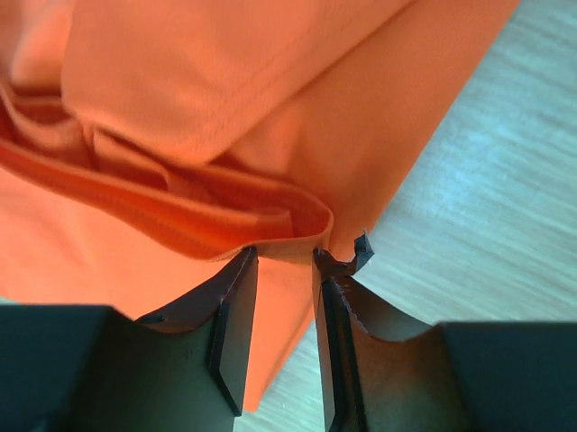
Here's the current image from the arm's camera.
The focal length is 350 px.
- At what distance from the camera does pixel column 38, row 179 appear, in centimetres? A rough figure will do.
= 15
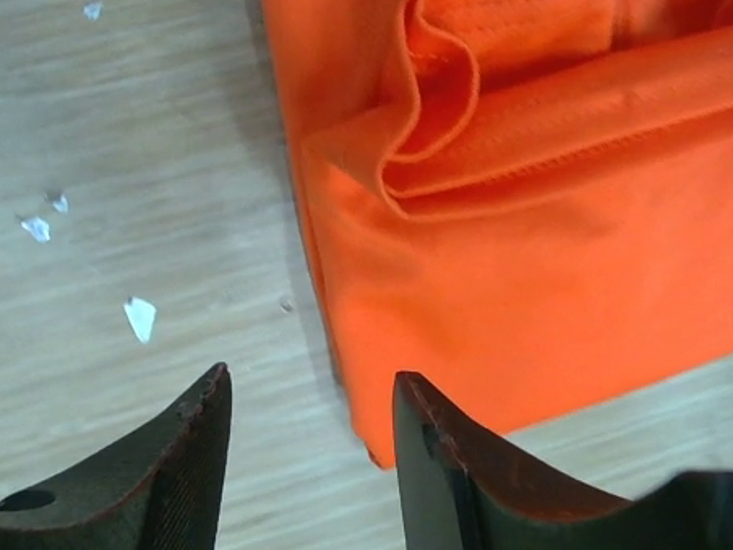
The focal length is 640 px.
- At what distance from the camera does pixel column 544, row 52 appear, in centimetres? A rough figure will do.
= 17
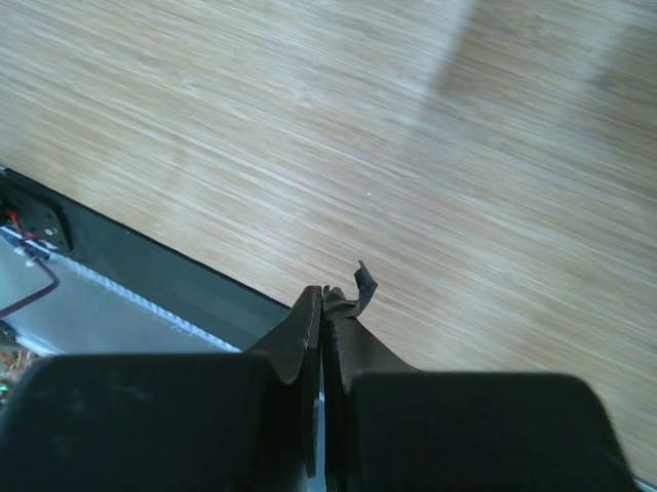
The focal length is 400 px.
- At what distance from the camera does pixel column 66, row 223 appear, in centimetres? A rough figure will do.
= 42
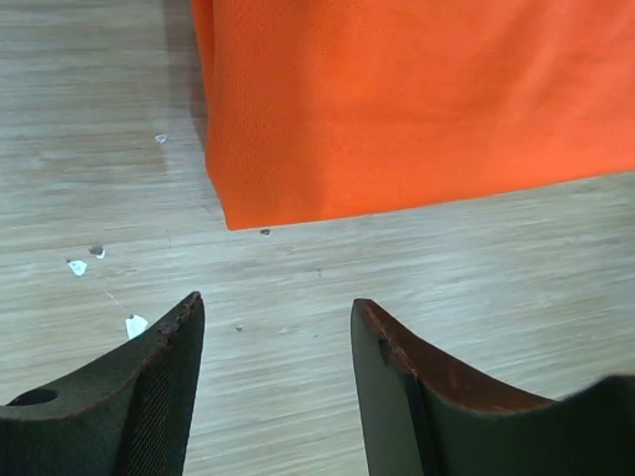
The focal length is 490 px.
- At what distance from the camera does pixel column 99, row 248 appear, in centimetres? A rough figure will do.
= 18
